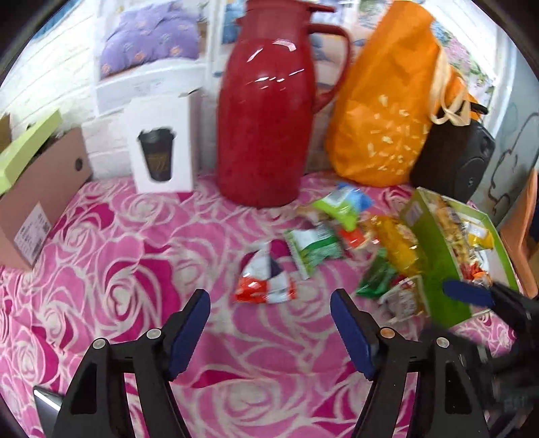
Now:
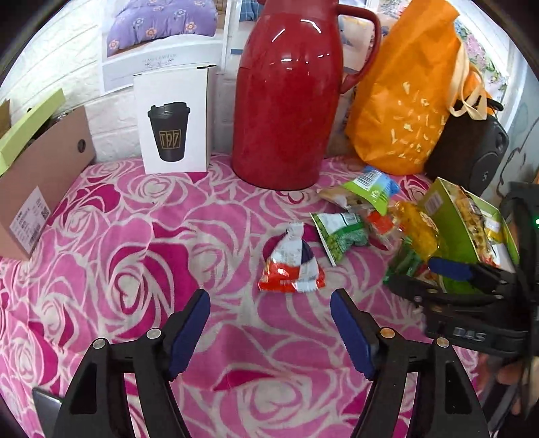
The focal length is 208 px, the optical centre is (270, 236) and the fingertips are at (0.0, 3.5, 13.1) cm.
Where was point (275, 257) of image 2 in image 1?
[248, 272]
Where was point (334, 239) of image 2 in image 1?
[306, 254]
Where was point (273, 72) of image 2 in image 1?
[250, 94]
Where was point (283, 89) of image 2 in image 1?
[260, 110]
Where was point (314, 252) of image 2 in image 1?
[285, 267]
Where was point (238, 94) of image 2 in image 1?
[220, 116]
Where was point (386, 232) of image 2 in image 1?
[358, 246]
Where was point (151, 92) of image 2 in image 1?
[139, 118]
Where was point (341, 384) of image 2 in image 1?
[310, 388]
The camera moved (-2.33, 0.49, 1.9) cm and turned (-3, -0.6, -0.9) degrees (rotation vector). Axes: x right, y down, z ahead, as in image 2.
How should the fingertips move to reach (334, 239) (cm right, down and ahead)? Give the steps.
Match in image 1: (306, 254)
Lens distortion: too large to triangulate
Depth ≈ 19.8 cm
Right of the camera ≈ 6.3 cm
Down from the camera ≈ 0.2 cm
From the fingertips = (right, down, depth) - fingertips = (6.3, 0.2, 19.8) - (0.0, 3.5, 13.1) = (6.3, -3.3, 6.7) cm
Between the fingers? no
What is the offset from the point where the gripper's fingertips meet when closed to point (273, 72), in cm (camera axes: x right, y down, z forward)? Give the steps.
Match in image 1: (250, 94)
Lens distortion: too large to triangulate
Depth ≈ 16.6 cm
Right of the camera ≈ 0.3 cm
Down from the camera ≈ -17.0 cm
From the fingertips = (right, down, depth) - fingertips = (0.3, -17.0, 16.6) - (0.0, 3.5, 13.1) = (0.3, -20.5, 3.5) cm
Between the fingers? no
